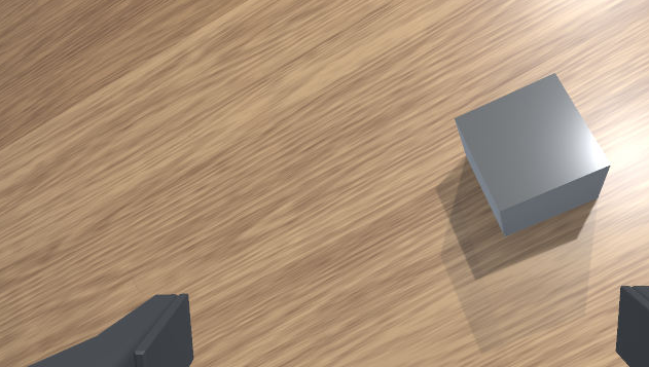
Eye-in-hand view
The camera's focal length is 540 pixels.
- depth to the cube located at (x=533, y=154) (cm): 20.1
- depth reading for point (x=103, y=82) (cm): 159.6
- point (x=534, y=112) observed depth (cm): 20.6
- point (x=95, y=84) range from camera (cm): 160.5
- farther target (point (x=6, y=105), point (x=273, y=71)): point (x=6, y=105)
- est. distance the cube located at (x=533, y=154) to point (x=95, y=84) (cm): 161.1
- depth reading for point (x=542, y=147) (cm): 20.1
